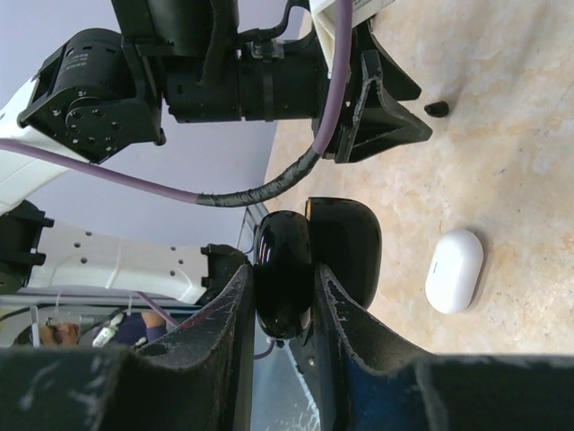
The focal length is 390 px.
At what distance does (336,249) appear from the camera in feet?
0.482

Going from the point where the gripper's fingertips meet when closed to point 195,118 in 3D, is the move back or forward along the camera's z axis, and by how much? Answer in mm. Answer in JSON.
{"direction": "forward", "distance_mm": 130}

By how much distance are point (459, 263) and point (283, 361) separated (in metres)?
0.386

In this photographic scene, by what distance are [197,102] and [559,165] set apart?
0.795 feet

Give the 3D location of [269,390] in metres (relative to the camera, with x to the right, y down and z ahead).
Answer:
(-0.028, 0.285, 0.630)

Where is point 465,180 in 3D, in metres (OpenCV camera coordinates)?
(0.147, -0.028, 0.313)

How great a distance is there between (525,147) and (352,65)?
0.446 ft

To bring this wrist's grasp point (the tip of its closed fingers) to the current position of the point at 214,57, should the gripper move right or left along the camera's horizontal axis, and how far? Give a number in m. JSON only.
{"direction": "left", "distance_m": 0.045}

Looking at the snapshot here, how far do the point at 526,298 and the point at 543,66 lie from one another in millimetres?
159

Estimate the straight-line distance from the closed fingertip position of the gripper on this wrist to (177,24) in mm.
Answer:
163

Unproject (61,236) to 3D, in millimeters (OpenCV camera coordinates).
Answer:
(-252, 24, 437)

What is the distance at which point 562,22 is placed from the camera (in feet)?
0.821

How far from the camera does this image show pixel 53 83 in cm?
26.7

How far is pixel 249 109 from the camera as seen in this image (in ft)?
0.899

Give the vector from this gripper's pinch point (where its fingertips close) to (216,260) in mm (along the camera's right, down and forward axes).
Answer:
(-97, 41, 390)

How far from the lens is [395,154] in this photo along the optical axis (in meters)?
0.404

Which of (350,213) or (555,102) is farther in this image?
(555,102)

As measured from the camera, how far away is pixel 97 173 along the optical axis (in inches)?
11.61

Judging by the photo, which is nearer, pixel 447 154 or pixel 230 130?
pixel 447 154

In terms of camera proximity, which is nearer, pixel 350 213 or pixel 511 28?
pixel 350 213

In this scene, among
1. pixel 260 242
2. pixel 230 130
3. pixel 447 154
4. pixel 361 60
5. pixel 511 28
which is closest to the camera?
pixel 260 242

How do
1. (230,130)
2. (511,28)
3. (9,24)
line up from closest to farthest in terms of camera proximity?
(511,28)
(9,24)
(230,130)

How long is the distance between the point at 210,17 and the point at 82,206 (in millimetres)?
647

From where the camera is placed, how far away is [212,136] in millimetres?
780

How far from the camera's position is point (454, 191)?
324mm

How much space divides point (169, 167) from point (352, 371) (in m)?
0.771

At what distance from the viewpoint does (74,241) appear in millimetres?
443
